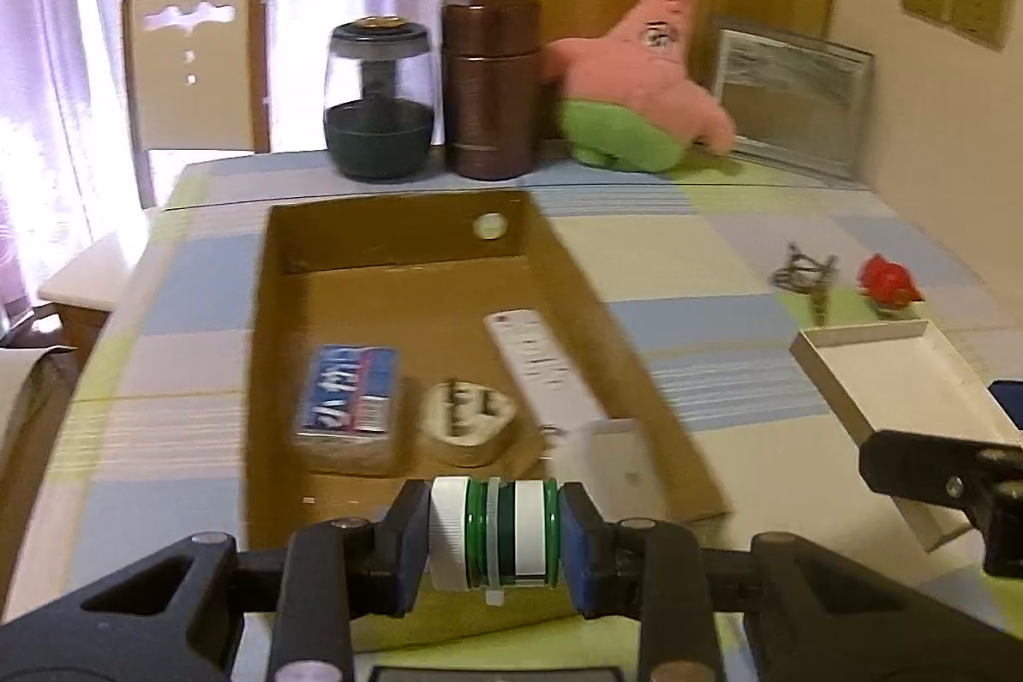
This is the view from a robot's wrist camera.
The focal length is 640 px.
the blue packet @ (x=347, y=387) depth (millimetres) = 365
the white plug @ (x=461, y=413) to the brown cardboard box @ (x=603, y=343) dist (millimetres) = 100
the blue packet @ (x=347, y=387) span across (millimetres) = 55
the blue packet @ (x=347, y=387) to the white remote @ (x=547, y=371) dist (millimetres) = 129
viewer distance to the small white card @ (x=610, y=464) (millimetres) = 300
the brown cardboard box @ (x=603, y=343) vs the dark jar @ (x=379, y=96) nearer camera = brown cardboard box
